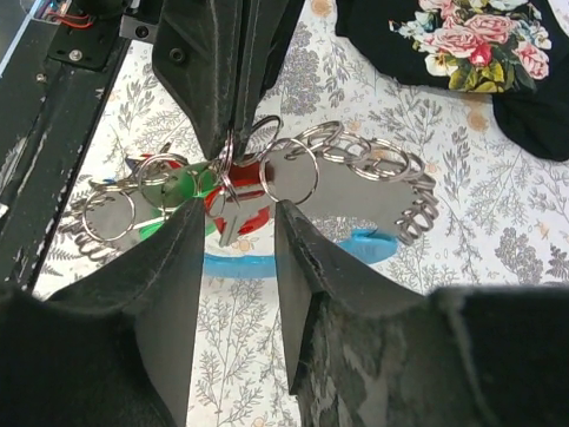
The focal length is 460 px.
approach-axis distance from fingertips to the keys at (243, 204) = 1.1 cm
